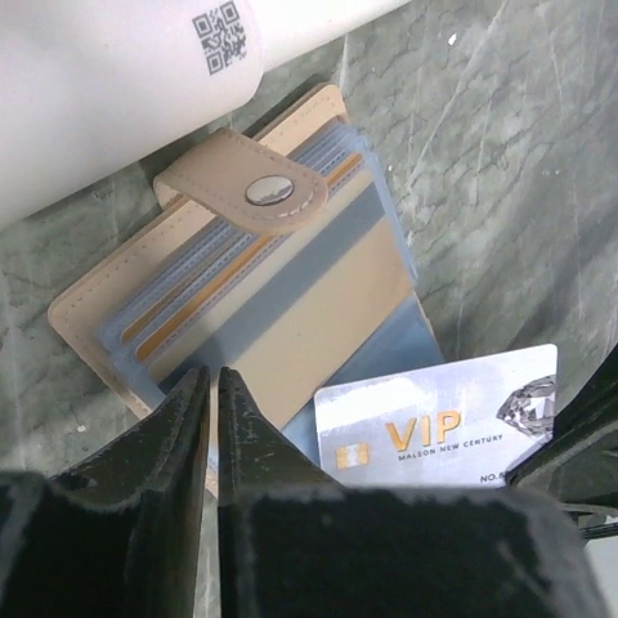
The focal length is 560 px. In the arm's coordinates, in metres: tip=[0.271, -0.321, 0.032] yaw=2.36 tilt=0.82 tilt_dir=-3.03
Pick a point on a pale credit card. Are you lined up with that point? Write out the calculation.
Pale credit card: at (435, 425)
Going straight down, the gripper lands at: (178, 355)
Offset right in the picture ~ 0.084 m
Offset up in the picture ~ -0.032 m
Picture right, in the arm's axes = (cos(yaw), sin(yaw)) = (cos(2.36), sin(2.36)) = (-0.710, 0.704)
Picture up, in the arm's axes = (-sin(yaw), cos(yaw)) = (-0.704, -0.710)
Move = offset right * picture right + offset up * picture up = 0.084 * (-0.710, 0.704) + (-0.032) * (-0.704, -0.710) = (-0.037, 0.082) m
New position = tip + move = (0.271, -0.321) + (-0.037, 0.082) = (0.234, -0.239) m
Distance to move = sqrt((-0.037)**2 + 0.082**2) = 0.090 m
Lined up (within 0.02 m)? 0.090 >= 0.02, so no
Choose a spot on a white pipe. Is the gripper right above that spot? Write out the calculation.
White pipe: at (61, 86)
Going straight down, the gripper lands at: (178, 355)
Offset right in the picture ~ -0.040 m
Offset up in the picture ~ 0.069 m
Picture right, in the arm's axes = (cos(yaw), sin(yaw)) = (cos(2.36), sin(2.36)) = (-0.710, 0.704)
Picture up, in the arm's axes = (-sin(yaw), cos(yaw)) = (-0.704, -0.710)
Move = offset right * picture right + offset up * picture up = -0.040 * (-0.710, 0.704) + 0.069 * (-0.704, -0.710) = (-0.020, -0.077) m
New position = tip + move = (0.271, -0.321) + (-0.020, -0.077) = (0.251, -0.398) m
Distance to move = sqrt((-0.020)**2 + (-0.077)**2) = 0.080 m
Lined up (within 0.02 m)? 0.080 >= 0.02, so no
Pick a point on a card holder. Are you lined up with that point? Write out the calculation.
Card holder: at (250, 286)
Going straight down, the gripper lands at: (178, 355)
Offset right in the picture ~ 0.014 m
Offset up in the picture ~ 0.023 m
Picture right, in the arm's axes = (cos(yaw), sin(yaw)) = (cos(2.36), sin(2.36)) = (-0.710, 0.704)
Picture up, in the arm's axes = (-sin(yaw), cos(yaw)) = (-0.704, -0.710)
Move = offset right * picture right + offset up * picture up = 0.014 * (-0.710, 0.704) + 0.023 * (-0.704, -0.710) = (-0.026, -0.006) m
New position = tip + move = (0.271, -0.321) + (-0.026, -0.006) = (0.245, -0.327) m
Distance to move = sqrt((-0.026)**2 + (-0.006)**2) = 0.027 m
Lined up (within 0.02 m)? 0.027 >= 0.02, so no
